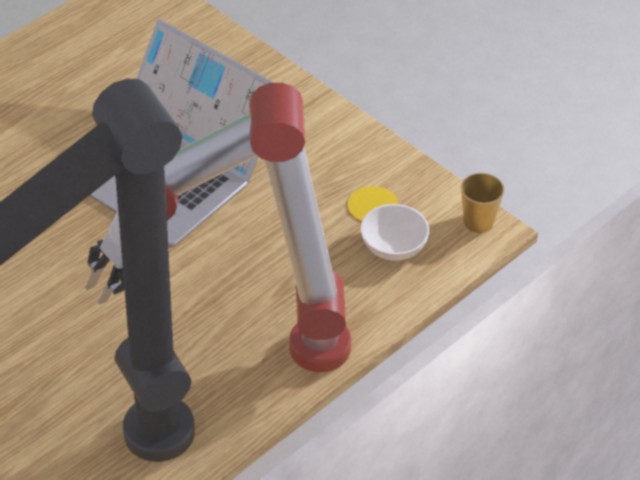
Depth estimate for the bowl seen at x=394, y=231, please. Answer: Approx. 3.18 m.
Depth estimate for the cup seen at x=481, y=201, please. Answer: Approx. 3.21 m.
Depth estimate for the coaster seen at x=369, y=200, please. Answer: Approx. 3.24 m.
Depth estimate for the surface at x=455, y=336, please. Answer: Approx. 2.26 m.
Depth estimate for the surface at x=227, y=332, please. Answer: Approx. 3.02 m.
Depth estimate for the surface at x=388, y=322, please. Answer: Approx. 3.04 m.
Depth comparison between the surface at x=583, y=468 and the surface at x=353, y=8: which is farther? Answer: The surface at x=353, y=8.
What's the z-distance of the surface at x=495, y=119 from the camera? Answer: Approx. 4.55 m.
